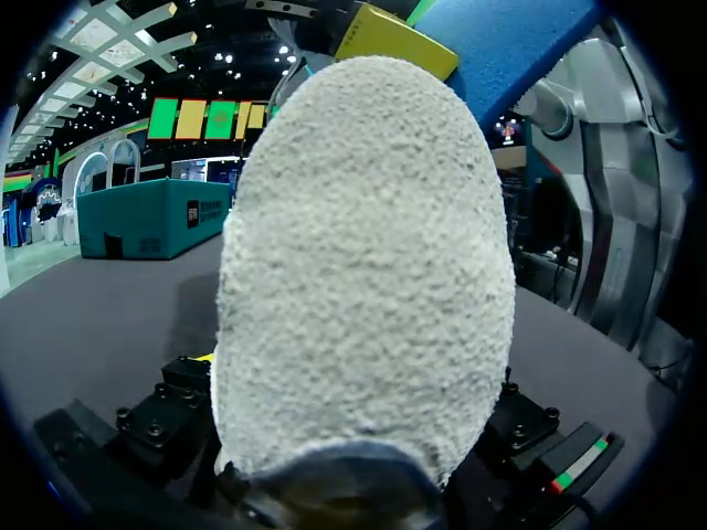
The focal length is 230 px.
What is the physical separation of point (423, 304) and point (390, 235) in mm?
15

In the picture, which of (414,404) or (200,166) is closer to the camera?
(414,404)

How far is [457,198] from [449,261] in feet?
0.052

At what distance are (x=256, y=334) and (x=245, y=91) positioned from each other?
582.3cm

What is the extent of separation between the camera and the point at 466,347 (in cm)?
4.1

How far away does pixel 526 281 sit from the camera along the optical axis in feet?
3.166

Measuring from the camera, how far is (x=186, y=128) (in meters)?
3.616

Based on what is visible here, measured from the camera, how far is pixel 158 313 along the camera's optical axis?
0.168 metres

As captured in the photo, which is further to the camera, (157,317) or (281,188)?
(157,317)

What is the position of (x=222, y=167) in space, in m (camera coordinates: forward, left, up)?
(4.136, 2.600, 2.049)

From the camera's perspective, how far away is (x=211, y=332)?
16.0cm

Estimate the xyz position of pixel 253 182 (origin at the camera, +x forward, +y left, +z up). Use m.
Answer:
(0.050, 0.022, 0.019)

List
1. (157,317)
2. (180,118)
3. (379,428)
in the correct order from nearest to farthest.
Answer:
(379,428)
(157,317)
(180,118)

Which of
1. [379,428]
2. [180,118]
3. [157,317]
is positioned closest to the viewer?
[379,428]

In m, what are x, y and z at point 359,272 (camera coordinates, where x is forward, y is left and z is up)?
(0.044, -0.003, -0.001)

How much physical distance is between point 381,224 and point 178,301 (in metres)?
0.242

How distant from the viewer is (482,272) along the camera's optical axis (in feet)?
0.145

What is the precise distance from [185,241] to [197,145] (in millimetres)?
5267

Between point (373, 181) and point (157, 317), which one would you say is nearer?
point (373, 181)

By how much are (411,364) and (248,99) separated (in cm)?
577.0

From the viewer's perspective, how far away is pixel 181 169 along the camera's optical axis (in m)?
3.915

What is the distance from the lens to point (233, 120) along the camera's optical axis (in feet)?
13.108

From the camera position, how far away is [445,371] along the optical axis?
0.040m
